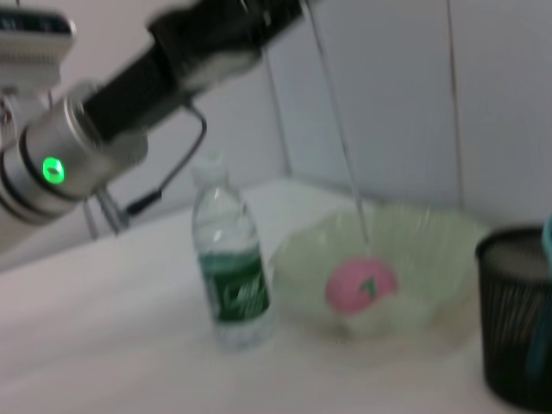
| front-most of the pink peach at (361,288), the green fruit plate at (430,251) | the pink peach |
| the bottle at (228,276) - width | 59 millimetres |
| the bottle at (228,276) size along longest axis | 179 millimetres |
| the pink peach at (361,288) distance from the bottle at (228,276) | 120 millimetres |
